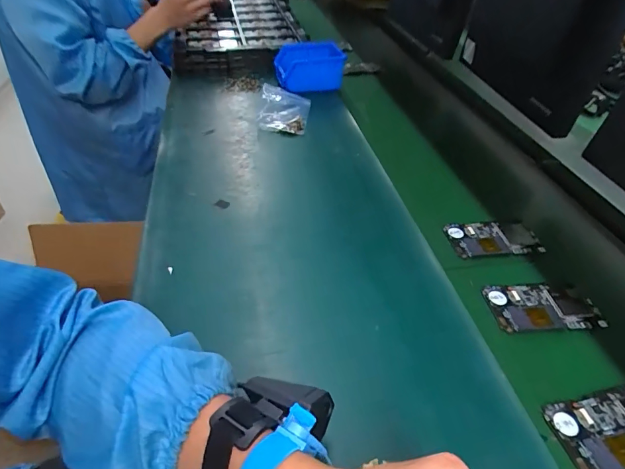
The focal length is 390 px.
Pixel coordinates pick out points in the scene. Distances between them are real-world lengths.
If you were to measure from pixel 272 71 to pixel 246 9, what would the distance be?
1.387ft

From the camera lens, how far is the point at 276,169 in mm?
614

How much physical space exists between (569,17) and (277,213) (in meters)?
0.576

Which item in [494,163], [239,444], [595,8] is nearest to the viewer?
[239,444]

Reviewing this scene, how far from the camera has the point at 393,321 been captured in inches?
16.41

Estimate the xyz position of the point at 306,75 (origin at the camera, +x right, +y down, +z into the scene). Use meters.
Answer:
(-0.012, -0.332, 0.824)

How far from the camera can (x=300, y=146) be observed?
67.7 centimetres

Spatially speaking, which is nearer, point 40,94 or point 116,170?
point 40,94

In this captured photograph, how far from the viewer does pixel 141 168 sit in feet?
3.508

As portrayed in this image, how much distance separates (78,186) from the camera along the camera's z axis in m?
1.142

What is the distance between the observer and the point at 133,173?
108.8cm

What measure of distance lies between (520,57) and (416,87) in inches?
16.58

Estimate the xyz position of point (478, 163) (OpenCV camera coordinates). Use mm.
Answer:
(446, -190, 1058)

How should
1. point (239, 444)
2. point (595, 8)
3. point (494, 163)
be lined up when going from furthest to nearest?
point (494, 163)
point (595, 8)
point (239, 444)

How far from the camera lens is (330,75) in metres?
0.840

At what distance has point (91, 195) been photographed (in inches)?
46.07

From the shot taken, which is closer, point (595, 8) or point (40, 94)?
point (595, 8)

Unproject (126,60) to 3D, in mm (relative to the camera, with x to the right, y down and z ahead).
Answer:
(-393, -367, 832)

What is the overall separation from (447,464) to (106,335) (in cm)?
26.6

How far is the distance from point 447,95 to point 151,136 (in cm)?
77.4

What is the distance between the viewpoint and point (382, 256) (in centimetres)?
46.9

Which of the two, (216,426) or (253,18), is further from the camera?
(253,18)

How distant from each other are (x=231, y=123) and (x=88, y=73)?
363 millimetres
